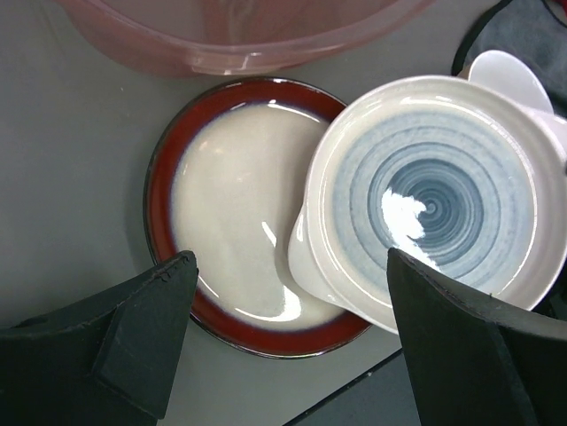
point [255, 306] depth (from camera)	23.3 centimetres.
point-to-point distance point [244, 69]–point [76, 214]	13.4 centimetres.
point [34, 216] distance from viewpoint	20.0 centimetres.
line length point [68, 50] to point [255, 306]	21.0 centimetres.
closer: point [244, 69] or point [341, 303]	Point [244, 69].
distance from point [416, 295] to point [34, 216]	21.1 centimetres.
